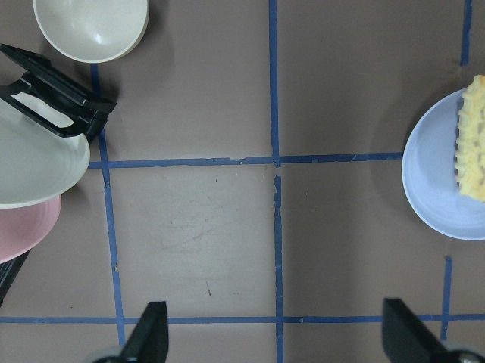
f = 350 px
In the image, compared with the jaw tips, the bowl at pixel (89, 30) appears higher.
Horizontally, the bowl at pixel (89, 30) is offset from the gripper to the left.
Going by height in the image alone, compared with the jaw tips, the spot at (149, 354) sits lower.
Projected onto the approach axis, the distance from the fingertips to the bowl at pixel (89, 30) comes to 32.4 cm.
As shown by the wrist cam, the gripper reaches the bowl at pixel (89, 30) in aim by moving up.
